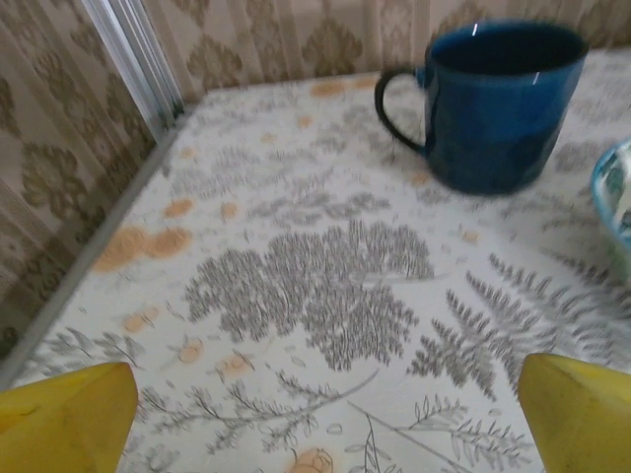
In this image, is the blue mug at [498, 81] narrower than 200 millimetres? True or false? true
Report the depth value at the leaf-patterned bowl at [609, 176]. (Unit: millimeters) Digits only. 191
